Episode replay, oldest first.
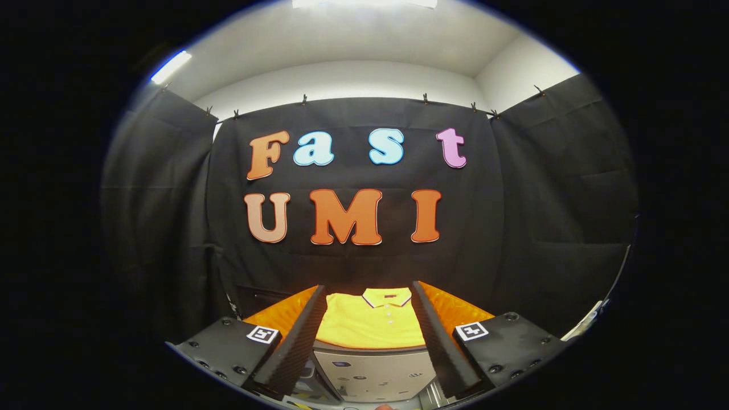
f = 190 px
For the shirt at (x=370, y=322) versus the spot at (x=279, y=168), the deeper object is the spot at (x=279, y=168).
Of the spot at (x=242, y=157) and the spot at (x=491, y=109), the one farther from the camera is the spot at (x=491, y=109).
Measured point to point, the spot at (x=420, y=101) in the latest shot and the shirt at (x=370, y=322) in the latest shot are 1.506 meters apart.
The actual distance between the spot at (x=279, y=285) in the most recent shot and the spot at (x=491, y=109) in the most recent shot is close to 2.290 meters.
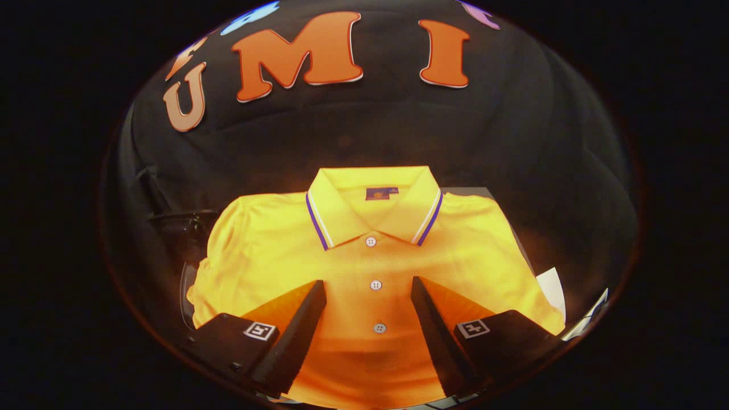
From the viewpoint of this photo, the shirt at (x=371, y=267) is 0.168 meters away.
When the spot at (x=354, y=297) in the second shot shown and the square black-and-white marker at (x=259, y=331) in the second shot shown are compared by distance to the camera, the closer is the square black-and-white marker at (x=259, y=331) in the second shot shown.
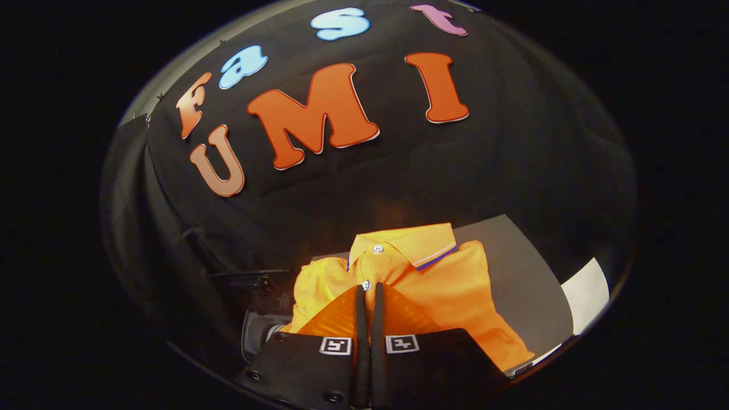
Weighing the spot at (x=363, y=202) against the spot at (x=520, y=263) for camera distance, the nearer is the spot at (x=520, y=263).
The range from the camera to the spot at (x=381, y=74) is 0.425 meters.
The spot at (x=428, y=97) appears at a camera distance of 0.468 meters.
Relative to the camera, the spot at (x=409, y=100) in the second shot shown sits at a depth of 0.450 meters.
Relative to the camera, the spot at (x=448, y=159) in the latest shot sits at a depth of 0.592 meters.
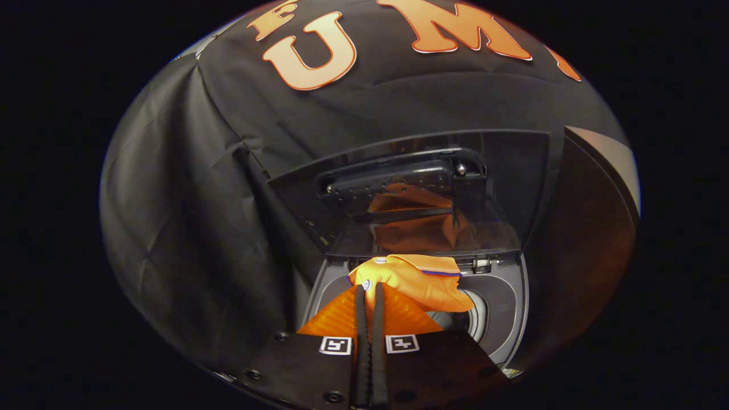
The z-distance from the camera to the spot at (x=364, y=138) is 0.565 meters.
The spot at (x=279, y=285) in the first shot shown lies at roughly 0.954 meters from the camera.
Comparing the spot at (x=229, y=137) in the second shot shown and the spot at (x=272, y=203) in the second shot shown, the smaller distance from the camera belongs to the spot at (x=272, y=203) in the second shot shown.
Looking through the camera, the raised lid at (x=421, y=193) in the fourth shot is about 0.217 meters away.
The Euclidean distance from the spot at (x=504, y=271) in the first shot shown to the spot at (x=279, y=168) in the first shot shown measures 1.643 meters.
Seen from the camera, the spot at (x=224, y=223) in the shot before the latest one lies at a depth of 0.729 meters.
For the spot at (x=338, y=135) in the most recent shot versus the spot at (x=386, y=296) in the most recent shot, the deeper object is the spot at (x=338, y=135) in the most recent shot.
